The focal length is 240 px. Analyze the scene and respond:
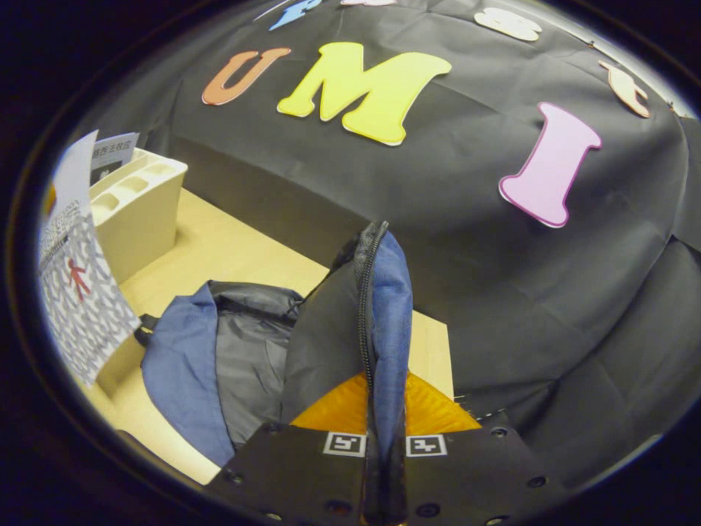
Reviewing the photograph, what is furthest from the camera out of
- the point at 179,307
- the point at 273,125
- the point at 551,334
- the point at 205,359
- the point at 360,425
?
the point at 273,125

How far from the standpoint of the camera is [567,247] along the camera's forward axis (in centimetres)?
36.0

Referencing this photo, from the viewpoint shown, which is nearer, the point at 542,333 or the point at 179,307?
the point at 179,307

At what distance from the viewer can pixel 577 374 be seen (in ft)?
1.18

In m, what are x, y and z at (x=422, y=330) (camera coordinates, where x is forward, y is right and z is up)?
(0.535, 0.169, -0.180)

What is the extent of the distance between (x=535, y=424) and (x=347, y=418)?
73.5 centimetres

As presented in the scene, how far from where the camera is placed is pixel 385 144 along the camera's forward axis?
0.45 metres

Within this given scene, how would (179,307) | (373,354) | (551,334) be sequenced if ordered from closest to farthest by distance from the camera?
(373,354)
(179,307)
(551,334)

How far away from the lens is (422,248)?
49.6 cm

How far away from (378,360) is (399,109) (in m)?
0.53

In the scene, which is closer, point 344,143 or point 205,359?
point 205,359

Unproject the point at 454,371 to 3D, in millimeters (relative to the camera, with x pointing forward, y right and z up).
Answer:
(577, 285, -345)

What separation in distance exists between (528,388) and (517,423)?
143 millimetres

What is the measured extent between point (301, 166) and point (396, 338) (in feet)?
1.75

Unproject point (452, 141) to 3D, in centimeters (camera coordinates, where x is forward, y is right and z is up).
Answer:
(39.6, 18.8, 27.9)

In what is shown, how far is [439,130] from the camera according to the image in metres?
0.40

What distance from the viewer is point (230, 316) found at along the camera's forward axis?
1.097ft

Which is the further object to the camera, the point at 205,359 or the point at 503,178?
the point at 503,178

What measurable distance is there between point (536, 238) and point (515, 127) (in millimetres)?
267

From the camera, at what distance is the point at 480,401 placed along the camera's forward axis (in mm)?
559

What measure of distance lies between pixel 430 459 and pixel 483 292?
1.689ft

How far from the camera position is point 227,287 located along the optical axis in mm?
362

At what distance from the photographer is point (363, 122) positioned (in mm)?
452
